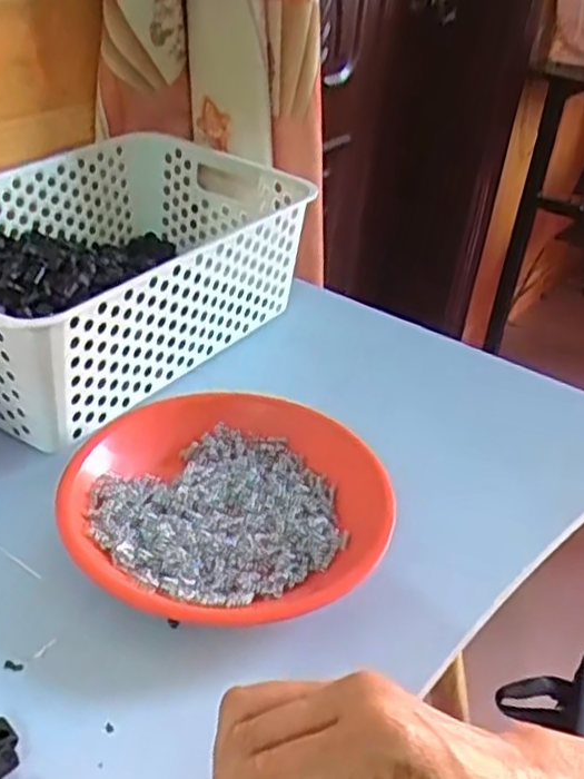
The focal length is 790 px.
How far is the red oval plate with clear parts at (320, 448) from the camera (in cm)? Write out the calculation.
Edges: (55, 508), (396, 508)
Real size ≈ 21.0 cm
Size in pixels = 396 - 55 = 341 px
Distance = focal length * real size / size in pixels = 790 * 21.0 / 341 = 48.7 cm
